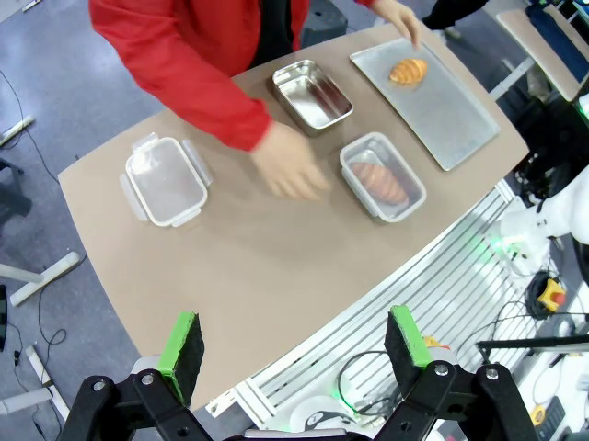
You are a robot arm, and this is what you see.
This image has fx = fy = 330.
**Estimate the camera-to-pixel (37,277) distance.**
1260mm

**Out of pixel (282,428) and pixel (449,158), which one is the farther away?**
Pixel (449,158)

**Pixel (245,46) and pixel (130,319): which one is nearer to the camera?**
Pixel (130,319)

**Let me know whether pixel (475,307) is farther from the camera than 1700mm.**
No

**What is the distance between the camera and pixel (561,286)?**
866mm

